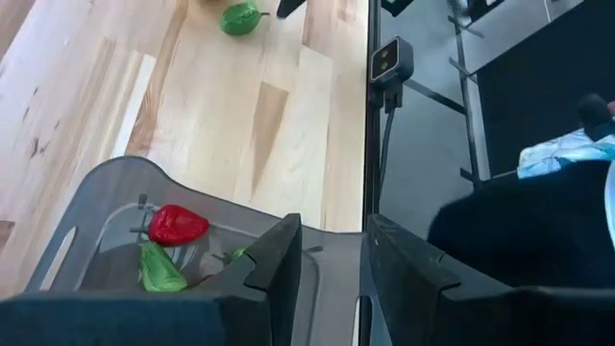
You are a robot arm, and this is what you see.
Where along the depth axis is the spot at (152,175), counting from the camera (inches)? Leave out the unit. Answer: 9.5
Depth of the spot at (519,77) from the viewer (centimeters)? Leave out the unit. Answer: 181.7
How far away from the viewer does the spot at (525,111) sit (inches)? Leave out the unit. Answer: 68.7
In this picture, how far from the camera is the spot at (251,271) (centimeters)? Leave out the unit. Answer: 6.5
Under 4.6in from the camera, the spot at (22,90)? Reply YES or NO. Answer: NO
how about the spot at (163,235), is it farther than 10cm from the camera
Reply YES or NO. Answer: YES
